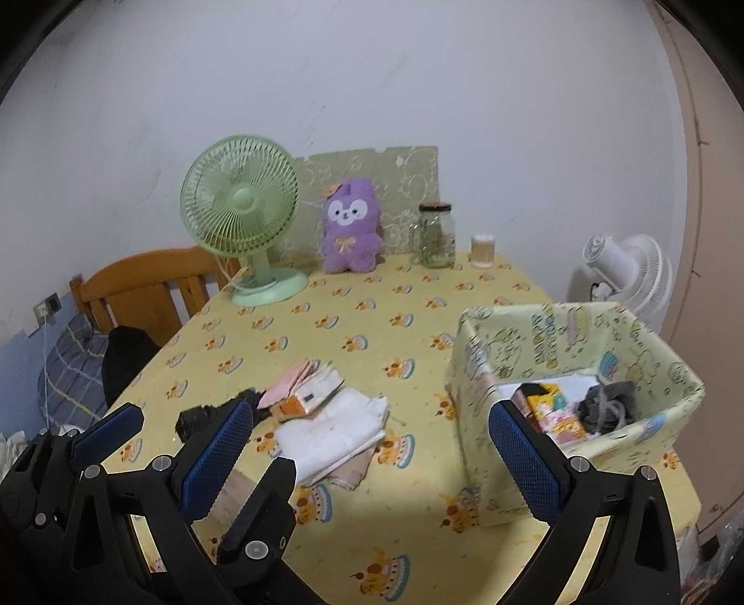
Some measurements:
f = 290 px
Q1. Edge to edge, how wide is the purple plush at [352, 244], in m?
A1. 0.121 m

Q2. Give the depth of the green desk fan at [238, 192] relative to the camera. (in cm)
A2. 39.4 cm

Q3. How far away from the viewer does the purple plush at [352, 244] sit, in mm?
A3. 606 mm

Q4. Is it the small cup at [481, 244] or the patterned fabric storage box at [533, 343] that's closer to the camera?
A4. The patterned fabric storage box

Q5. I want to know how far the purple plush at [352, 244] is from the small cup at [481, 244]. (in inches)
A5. 11.2 in

